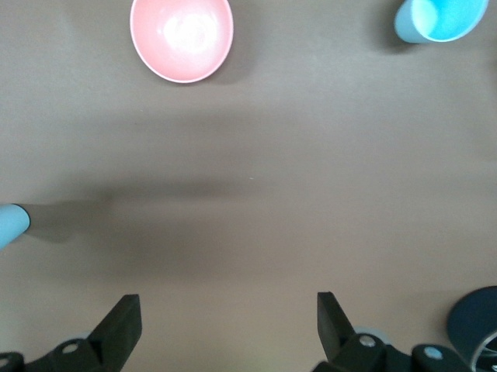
Measured sideways from the fingers, the position of the pink bowl at 182,36 is 84 mm to the left.
To be level with the pink bowl at 182,36, the gripper must still advance 293 mm.
